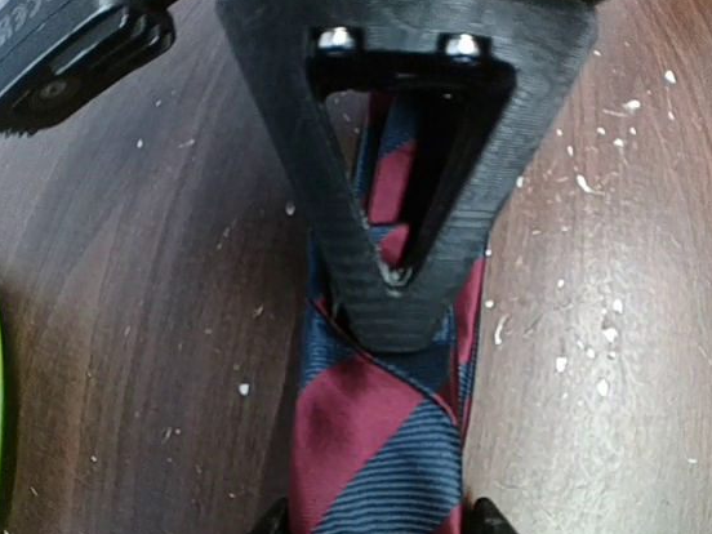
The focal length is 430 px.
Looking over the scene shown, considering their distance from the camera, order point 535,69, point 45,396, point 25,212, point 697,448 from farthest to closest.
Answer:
point 25,212, point 45,396, point 697,448, point 535,69

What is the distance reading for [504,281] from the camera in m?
0.112

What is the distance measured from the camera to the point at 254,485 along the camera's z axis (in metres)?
0.101

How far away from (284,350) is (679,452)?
0.369 ft

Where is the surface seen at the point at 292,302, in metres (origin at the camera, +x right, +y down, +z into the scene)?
(-0.018, 0.010, 0.119)

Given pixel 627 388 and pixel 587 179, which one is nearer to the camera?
pixel 627 388

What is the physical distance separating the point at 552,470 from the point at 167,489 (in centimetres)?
10.4

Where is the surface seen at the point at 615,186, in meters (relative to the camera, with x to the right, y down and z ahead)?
(0.082, -0.027, 0.119)

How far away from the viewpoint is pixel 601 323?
0.104 m

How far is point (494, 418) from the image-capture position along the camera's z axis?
99mm

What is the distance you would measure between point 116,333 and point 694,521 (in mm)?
181

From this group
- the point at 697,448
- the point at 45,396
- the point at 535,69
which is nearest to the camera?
the point at 535,69

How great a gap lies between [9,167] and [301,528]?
220mm

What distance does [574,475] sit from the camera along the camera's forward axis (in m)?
0.090

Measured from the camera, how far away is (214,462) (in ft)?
0.343

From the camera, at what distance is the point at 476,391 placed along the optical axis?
0.103m

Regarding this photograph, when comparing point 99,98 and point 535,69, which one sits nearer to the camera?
point 535,69

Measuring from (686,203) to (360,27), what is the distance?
0.120 m

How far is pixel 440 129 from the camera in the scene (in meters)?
0.114

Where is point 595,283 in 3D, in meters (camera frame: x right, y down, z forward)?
(0.067, 0.004, 0.108)

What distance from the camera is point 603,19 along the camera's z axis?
0.152 m

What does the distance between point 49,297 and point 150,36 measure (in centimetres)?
10.6
